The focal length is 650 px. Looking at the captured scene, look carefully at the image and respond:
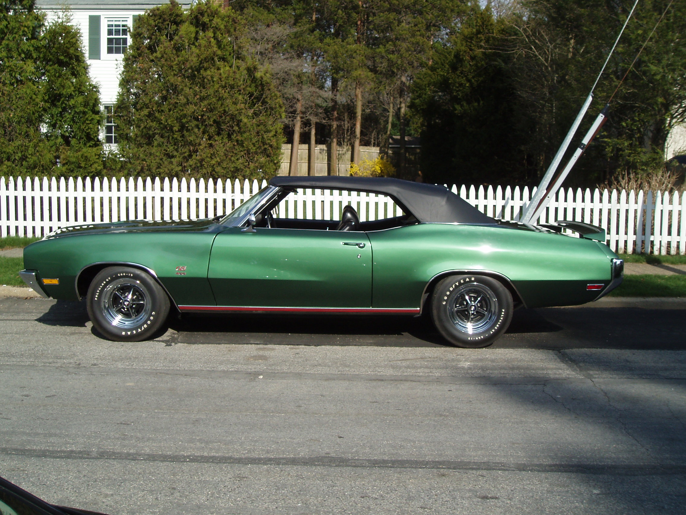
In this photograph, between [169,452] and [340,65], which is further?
[340,65]

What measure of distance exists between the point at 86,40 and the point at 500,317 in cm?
2012

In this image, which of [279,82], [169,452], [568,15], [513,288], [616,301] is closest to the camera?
[169,452]

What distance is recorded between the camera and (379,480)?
3.41m

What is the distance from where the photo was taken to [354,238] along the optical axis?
595cm

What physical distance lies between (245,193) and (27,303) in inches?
221

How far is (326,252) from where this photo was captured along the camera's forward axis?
5855 millimetres

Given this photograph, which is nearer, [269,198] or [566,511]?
[566,511]

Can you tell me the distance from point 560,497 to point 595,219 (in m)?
10.0

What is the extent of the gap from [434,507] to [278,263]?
3111 mm

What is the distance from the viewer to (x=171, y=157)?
1434 centimetres

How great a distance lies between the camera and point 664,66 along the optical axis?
13.2 metres

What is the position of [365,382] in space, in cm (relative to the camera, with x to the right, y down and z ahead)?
(18, 97, 507)

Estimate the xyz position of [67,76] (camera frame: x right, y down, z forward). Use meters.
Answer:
(-6.23, -4.09, 14.69)

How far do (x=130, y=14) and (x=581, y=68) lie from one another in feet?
47.4

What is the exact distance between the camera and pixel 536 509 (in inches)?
124

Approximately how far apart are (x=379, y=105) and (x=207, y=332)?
122 feet

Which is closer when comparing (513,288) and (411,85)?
(513,288)

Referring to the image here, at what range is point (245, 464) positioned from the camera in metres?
3.58

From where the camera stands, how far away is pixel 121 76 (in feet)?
49.1

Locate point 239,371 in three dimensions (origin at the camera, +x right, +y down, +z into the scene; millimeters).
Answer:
(-838, 924, 5281)

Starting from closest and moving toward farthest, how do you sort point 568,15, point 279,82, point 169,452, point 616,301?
point 169,452 → point 616,301 → point 568,15 → point 279,82

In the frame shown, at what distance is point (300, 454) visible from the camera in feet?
12.2
